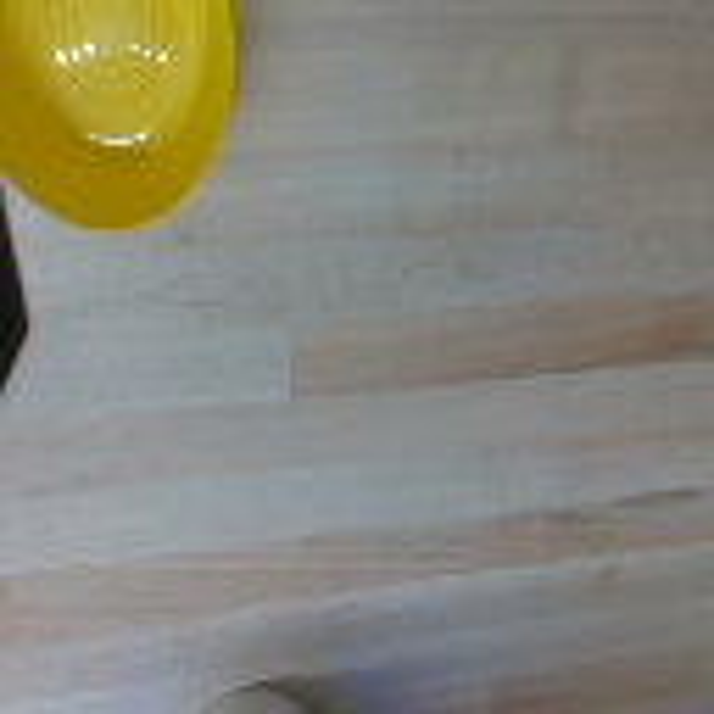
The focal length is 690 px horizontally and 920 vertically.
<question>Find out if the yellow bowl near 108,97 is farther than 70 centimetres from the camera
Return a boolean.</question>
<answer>False</answer>
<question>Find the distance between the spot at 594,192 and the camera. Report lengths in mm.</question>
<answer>I'd say 398 millimetres.</answer>
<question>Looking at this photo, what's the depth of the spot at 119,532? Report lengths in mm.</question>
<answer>410 millimetres.</answer>
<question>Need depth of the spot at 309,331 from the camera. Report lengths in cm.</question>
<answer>Approximately 39.3 centimetres.</answer>
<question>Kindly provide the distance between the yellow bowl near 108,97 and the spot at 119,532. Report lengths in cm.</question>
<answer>Best guess: 18.9 centimetres.</answer>
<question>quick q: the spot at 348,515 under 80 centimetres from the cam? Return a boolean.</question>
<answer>True</answer>
